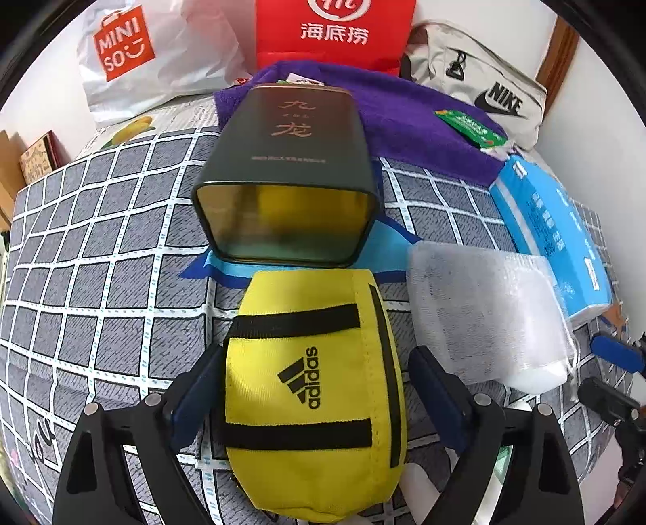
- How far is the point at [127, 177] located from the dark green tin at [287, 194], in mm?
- about 172 mm
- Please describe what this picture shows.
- The picture shows a gripper over a surface covered with a grey and white grid-patterned cloth, on which rest bags, packages, a purple cloth, a dark tin and other items.
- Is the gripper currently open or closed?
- It is open.
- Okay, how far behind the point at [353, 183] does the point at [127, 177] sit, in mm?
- about 62 mm
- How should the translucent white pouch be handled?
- Grasp it gently, as the thin material appears soft and could tear or crumple.
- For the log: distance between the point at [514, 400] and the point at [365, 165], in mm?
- about 168 mm
